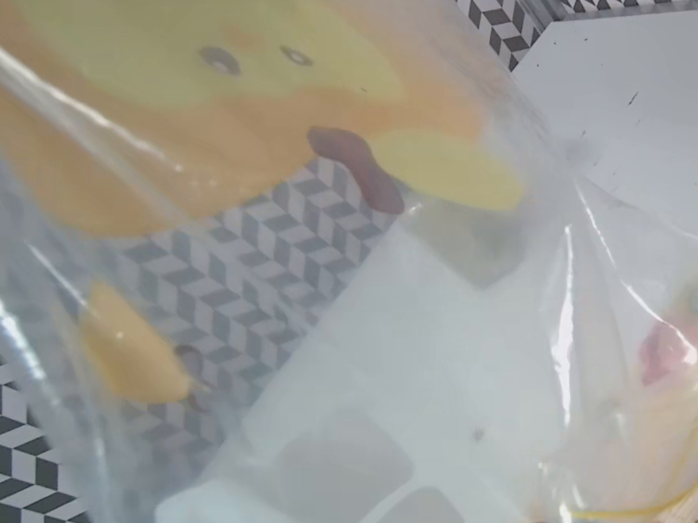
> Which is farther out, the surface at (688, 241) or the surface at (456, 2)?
surface at (456, 2)
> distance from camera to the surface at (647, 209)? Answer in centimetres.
31.9
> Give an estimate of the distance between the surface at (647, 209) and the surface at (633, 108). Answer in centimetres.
12.3
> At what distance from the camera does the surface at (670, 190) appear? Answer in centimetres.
31.5
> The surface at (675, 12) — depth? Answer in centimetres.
42.8
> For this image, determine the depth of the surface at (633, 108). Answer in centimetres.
39.6
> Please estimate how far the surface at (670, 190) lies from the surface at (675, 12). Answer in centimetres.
22.5
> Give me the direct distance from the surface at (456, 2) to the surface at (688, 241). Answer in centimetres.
46.2
